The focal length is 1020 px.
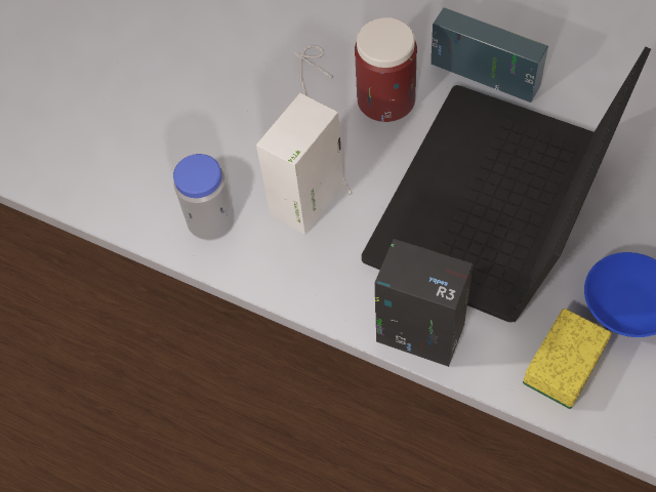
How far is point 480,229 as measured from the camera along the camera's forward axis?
137.2 centimetres

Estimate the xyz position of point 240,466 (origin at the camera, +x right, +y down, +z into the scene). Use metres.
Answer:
(-0.190, 0.479, 2.208)

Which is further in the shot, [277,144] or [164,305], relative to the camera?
[164,305]

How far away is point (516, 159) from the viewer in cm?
142.4

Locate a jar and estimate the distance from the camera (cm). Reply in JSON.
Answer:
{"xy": [203, 196], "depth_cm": 130.7}

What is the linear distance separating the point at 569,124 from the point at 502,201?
16.4 centimetres

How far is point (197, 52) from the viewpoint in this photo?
157.0 centimetres

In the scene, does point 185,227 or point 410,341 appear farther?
point 185,227

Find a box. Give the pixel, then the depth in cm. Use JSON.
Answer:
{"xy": [421, 301], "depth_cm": 116.3}

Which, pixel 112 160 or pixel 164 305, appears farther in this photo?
pixel 164 305

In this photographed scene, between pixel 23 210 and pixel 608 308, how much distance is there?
2.712 feet

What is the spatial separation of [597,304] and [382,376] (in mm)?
1033

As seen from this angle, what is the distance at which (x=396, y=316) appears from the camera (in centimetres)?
122.2

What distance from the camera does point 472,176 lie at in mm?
1415

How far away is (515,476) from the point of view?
2.164 metres

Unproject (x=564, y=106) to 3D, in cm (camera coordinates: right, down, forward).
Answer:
(34.4, -20.4, 148.1)

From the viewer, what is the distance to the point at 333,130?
1.304m

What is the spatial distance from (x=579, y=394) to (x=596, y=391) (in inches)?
0.82

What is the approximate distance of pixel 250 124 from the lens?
4.909 ft
